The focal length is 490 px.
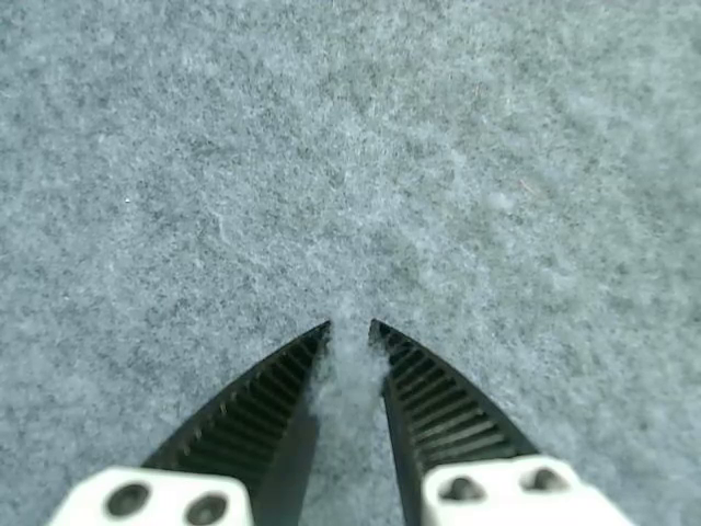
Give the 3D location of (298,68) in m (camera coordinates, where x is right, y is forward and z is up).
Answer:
(-0.014, 0.137, 0.053)

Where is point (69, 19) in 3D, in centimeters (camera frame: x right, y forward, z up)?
(-8.0, 14.0, 6.9)

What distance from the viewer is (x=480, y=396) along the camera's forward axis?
0.325 ft

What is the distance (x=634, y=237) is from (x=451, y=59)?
0.223ft

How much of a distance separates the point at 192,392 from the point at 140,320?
24mm

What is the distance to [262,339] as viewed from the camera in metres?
0.131

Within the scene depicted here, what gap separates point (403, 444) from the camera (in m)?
0.092

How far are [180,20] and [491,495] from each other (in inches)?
5.48

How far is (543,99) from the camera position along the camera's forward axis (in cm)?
13.4

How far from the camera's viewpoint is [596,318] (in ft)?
0.423

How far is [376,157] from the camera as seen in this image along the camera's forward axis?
5.28 inches

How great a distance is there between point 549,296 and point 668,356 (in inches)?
1.33

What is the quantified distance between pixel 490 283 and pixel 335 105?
0.064 meters

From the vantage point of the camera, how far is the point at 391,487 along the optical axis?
0.413 ft

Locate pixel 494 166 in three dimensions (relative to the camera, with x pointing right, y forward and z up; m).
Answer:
(0.039, 0.133, 0.026)

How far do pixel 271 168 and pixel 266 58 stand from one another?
31 mm

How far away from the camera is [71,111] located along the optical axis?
0.138m

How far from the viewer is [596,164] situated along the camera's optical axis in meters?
0.132
